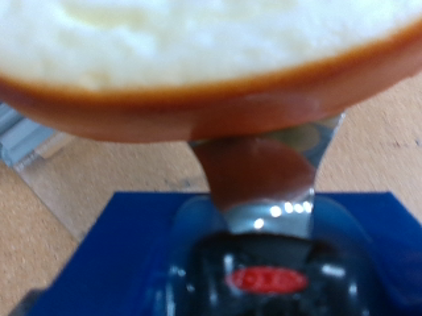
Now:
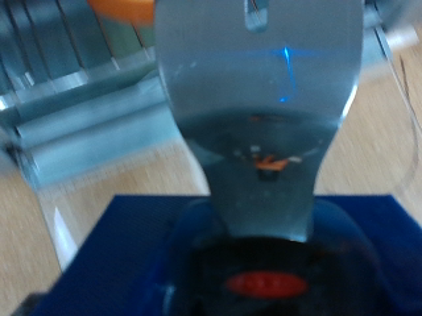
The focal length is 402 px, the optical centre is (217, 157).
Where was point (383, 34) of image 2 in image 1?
out of view
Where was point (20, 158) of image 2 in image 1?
out of view
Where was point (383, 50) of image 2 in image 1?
out of view
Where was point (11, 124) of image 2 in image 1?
out of view
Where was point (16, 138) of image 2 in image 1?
out of view
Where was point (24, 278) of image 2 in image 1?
[35, 253]
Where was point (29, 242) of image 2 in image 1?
[28, 225]
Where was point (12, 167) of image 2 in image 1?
out of view
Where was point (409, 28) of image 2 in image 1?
out of view
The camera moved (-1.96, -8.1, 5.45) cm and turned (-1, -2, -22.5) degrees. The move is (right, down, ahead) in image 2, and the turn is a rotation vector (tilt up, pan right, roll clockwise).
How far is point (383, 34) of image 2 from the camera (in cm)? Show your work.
Match in image 1: out of view, so can't triangulate
Depth ≈ 31.8 cm
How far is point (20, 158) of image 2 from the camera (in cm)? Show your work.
Match in image 1: out of view, so can't triangulate
Depth ≈ 26.6 cm
